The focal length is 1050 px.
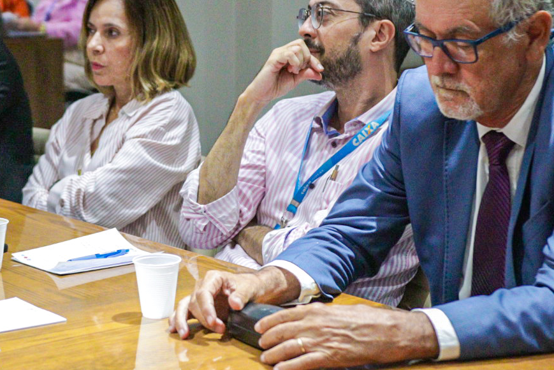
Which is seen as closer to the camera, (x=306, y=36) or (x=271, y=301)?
(x=271, y=301)

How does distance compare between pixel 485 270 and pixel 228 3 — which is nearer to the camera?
pixel 485 270

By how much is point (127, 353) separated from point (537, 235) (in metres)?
0.69

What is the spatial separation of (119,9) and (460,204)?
135 cm

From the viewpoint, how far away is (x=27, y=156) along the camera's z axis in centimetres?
328

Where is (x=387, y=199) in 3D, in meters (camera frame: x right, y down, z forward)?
(0.21, 0.03, 2.00)

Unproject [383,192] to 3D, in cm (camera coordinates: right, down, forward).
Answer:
(20, 1, 200)

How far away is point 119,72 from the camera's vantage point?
113 inches

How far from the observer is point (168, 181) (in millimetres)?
2779

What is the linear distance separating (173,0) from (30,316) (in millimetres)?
1426

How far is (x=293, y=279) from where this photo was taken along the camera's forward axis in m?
1.77

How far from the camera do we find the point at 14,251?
2.08m

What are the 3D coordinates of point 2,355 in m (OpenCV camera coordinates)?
(-0.39, 0.24, 1.49)

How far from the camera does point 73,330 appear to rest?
5.28ft

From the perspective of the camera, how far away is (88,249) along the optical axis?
2.07m

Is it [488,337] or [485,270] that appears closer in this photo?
[488,337]

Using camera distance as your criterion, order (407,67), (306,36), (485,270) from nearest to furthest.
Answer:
(485,270)
(306,36)
(407,67)

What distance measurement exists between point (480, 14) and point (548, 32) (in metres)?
0.12

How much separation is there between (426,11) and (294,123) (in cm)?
85

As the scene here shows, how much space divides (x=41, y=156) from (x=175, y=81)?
62 centimetres

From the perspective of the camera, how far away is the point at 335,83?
2471mm

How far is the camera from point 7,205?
8.25 feet

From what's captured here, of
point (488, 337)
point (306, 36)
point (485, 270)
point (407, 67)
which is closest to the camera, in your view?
point (488, 337)
